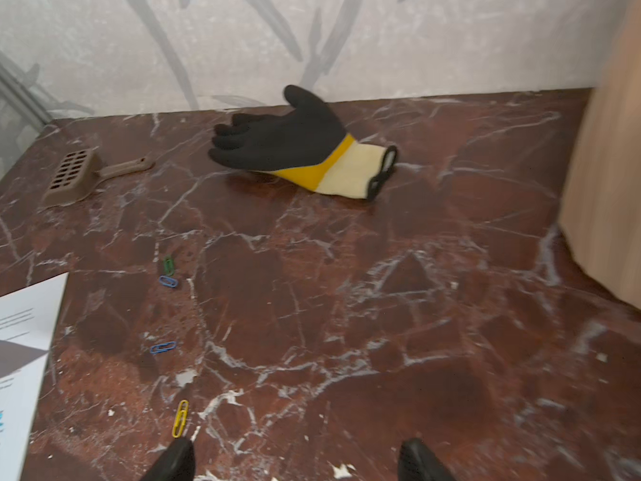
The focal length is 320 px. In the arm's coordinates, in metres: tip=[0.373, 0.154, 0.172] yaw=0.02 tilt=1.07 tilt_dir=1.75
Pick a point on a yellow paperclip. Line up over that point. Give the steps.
Yellow paperclip: pixel (185, 405)
Where the gripper would land: (361, 477)
Error right in the image: about -0.150 m
Error up in the image: about 0.051 m
Image right, in the arm's axes = (cos(yaw), sin(yaw)) = (cos(0.02), sin(0.02)) = (1.000, 0.020)
Image up, in the arm's axes = (-sin(yaw), cos(yaw)) = (-0.020, 1.000)
Move = error right * image right + error up * image up = -0.150 * (1.000, 0.020) + 0.051 * (-0.020, 1.000) = (-0.151, 0.048) m
New position = tip + move = (0.373, 0.154) + (-0.151, 0.048) = (0.222, 0.202) m
Distance to move = sqrt((-0.151)^2 + 0.048^2) = 0.158 m
Lined up to begin with (within 0.02 m)? 0.158 >= 0.02, so no
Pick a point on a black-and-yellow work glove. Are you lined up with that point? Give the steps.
Black-and-yellow work glove: pixel (300, 146)
Where the gripper would land: (361, 477)
Error right in the image: about -0.034 m
Error up in the image: about 0.300 m
Image right, in the arm's axes = (cos(yaw), sin(yaw)) = (cos(0.02), sin(0.02)) = (1.000, 0.020)
Image up, in the arm's axes = (-sin(yaw), cos(yaw)) = (-0.020, 1.000)
Move = error right * image right + error up * image up = -0.034 * (1.000, 0.020) + 0.300 * (-0.020, 1.000) = (-0.040, 0.299) m
New position = tip + move = (0.373, 0.154) + (-0.040, 0.299) = (0.333, 0.453) m
Distance to move = sqrt((-0.040)^2 + 0.299^2) = 0.302 m
Lined up (within 0.02 m)? 0.302 >= 0.02, so no
